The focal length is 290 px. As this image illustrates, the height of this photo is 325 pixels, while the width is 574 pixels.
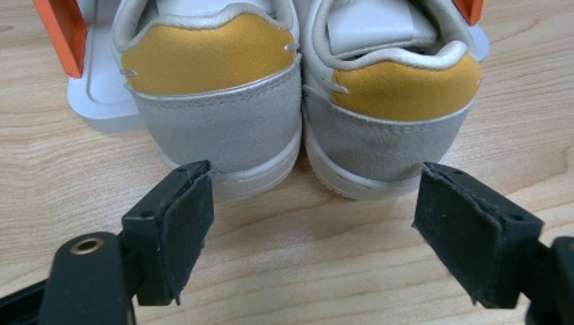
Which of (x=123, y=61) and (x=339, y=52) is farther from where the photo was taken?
(x=339, y=52)

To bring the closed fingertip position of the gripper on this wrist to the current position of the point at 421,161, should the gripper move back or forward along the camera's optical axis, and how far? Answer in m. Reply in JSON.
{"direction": "back", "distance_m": 0.022}

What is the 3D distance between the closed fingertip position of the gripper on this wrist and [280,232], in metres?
0.035

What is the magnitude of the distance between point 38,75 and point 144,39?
6.07 inches

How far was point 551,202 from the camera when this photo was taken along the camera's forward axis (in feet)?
0.477

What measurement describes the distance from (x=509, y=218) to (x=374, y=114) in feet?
0.143

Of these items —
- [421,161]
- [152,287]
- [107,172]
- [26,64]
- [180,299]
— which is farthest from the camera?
[26,64]

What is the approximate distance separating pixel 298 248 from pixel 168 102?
0.283 ft

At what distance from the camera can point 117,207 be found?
0.452 feet

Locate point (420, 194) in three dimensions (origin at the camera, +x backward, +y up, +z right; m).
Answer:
(-0.092, -0.010, 0.042)

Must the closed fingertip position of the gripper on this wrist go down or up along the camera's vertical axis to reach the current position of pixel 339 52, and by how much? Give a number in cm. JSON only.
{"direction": "up", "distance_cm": 4.7}

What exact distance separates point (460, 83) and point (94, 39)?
7.59 inches

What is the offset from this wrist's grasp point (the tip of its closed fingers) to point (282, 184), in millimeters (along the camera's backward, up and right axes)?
(-32, -3, -12)

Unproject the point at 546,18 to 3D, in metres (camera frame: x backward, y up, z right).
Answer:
(-0.207, 0.102, 0.184)

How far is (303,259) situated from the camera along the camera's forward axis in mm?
130

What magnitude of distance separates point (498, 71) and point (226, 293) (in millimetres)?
204

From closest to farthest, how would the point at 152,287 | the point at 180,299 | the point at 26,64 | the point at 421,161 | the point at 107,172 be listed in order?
the point at 152,287
the point at 421,161
the point at 180,299
the point at 107,172
the point at 26,64

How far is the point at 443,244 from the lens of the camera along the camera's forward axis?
8.3 centimetres

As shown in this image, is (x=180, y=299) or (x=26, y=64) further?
(x=26, y=64)

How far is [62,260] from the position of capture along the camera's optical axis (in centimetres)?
5.5

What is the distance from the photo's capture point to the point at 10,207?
136 mm

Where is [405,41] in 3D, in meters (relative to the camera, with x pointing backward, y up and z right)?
(-0.107, 0.044, 0.043)

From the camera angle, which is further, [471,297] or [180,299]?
[180,299]

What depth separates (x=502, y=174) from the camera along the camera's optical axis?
152 millimetres

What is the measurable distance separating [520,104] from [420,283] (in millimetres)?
126

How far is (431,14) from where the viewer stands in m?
0.107

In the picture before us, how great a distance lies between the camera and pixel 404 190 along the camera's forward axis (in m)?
0.101
